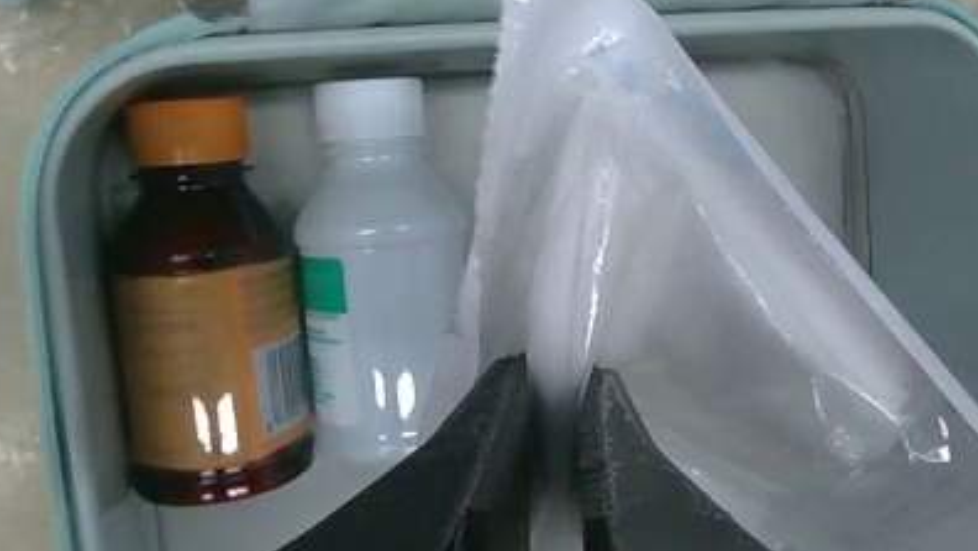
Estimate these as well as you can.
How wide is the orange cap at [174, 129] from the gripper's point of view, in meters?
Answer:
The orange cap at [174, 129] has a width of 0.016 meters.
How far is the orange cap at [174, 129] located from the white bottle at [381, 228], in meters?
Answer:
Taking depth into account, the orange cap at [174, 129] and the white bottle at [381, 228] are 0.054 meters apart.
I need the length of the amber bottle at [206, 302]. (in meters)
Answer:
Measured along its longest side, the amber bottle at [206, 302] is about 0.097 meters.
